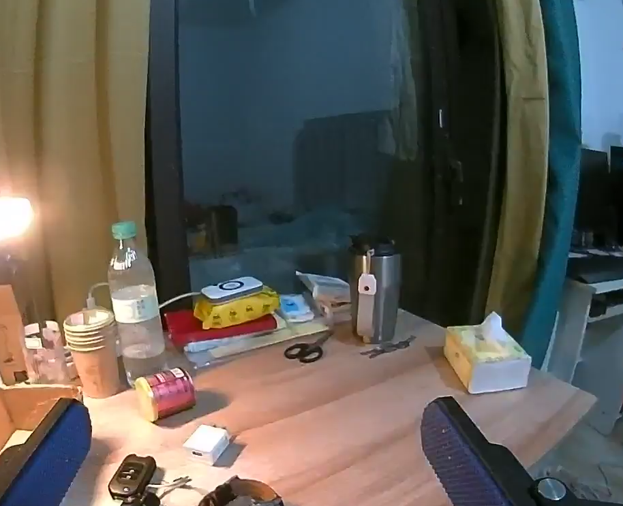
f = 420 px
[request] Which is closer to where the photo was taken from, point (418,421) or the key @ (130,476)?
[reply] the key @ (130,476)
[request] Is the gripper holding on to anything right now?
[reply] No, its jaws are open and not holding anything.
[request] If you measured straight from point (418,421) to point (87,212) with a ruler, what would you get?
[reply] 580 mm
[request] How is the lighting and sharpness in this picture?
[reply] Dim room, bright lamp at left, slightly soft image
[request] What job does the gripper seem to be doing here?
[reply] Possibly picking up or tidying desk items
